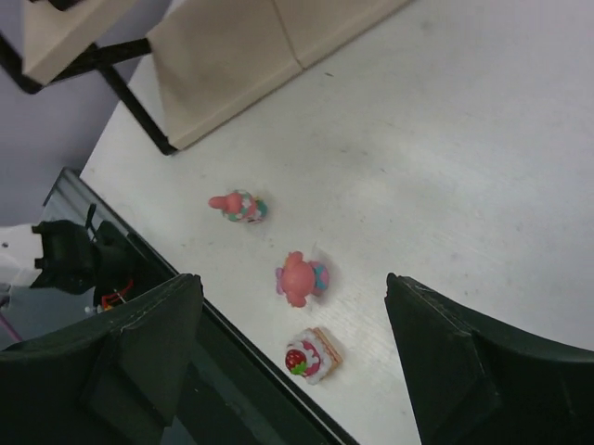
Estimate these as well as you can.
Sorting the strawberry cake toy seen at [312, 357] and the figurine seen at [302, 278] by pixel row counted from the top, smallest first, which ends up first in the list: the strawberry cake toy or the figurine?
The figurine.

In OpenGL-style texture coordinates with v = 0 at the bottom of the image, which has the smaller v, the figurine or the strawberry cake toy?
The strawberry cake toy.

